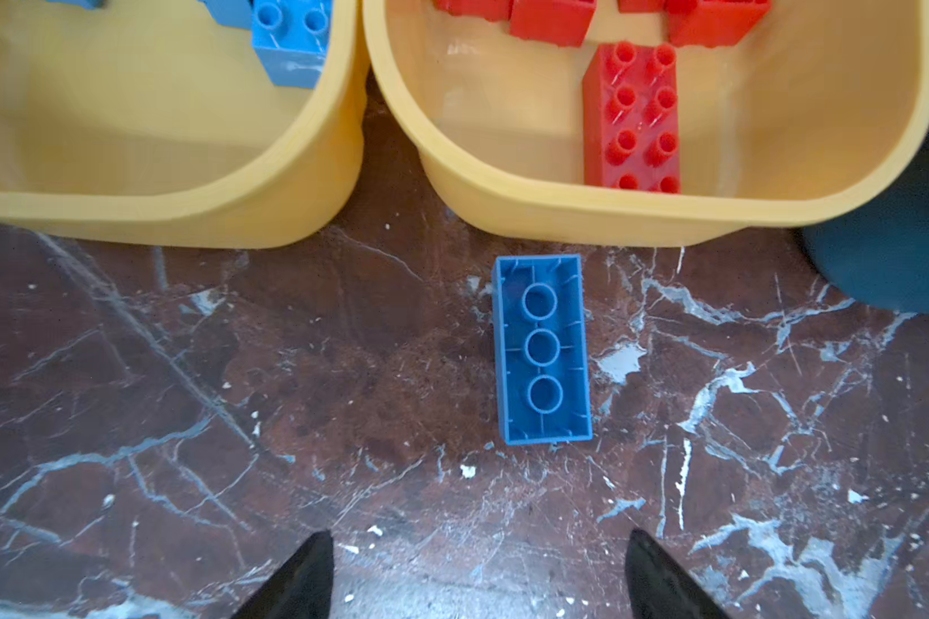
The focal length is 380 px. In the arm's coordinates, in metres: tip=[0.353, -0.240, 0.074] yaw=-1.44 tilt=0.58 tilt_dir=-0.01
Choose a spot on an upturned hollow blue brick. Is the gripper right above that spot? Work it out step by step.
Upturned hollow blue brick: pixel (543, 349)
Going straight down, the gripper lands at: (460, 489)
Error right in the image: about 0.030 m
Error up in the image: about 0.052 m
Image right, in the arm's axes = (cos(yaw), sin(yaw)) = (cos(-1.44), sin(-1.44)) = (0.130, -0.991)
Image up, in the arm's axes = (-sin(yaw), cos(yaw)) = (0.991, 0.130)
Move = error right * image right + error up * image up = 0.030 * (0.130, -0.991) + 0.052 * (0.991, 0.130) = (0.055, -0.023) m
New position = tip + move = (0.353, -0.240) + (0.055, -0.023) = (0.408, -0.263) m
Distance to move = sqrt(0.055^2 + (-0.023)^2) = 0.060 m
Lined up (within 0.02 m)? 0.060 >= 0.02, so no
